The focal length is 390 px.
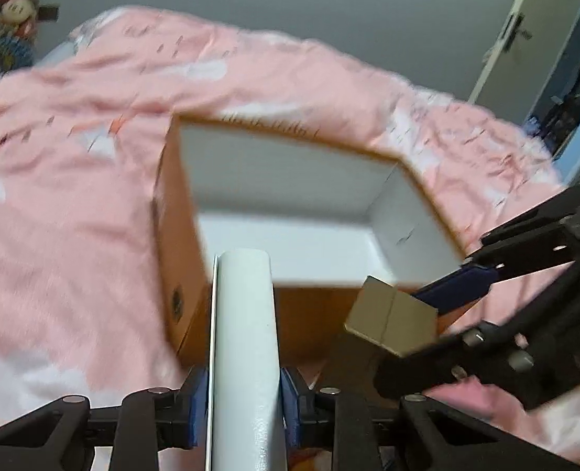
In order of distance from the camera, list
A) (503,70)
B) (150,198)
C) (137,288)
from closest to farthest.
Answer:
(137,288), (150,198), (503,70)

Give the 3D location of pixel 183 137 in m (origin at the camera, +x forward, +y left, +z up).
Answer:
(0.381, 0.106, 0.102)

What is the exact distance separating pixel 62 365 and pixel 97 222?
6.59 inches

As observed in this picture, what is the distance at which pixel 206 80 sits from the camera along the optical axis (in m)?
0.640

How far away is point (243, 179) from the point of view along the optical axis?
1.473ft

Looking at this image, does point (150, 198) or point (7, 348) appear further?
point (150, 198)

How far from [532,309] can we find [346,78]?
2.226 feet

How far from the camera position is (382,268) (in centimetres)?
49.6

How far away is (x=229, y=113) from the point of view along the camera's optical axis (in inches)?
23.41

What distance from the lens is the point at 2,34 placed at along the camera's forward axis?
1.376m

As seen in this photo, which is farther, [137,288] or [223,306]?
[137,288]

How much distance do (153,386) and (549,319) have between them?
237 millimetres

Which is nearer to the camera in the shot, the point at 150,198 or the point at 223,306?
the point at 223,306

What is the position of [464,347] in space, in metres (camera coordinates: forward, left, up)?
(0.128, -0.065, -0.038)

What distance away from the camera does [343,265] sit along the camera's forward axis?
1.547 feet

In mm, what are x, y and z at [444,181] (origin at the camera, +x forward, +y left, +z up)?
(723, -304, 111)

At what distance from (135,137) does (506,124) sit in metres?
1.303

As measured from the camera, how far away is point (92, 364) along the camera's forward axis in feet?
0.708

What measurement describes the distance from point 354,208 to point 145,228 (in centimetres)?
29.1

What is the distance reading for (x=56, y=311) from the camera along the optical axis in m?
0.225

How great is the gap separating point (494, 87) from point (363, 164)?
2048 millimetres

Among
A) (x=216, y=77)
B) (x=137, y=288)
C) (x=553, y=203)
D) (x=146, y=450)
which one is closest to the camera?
(x=146, y=450)

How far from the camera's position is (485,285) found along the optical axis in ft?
0.598
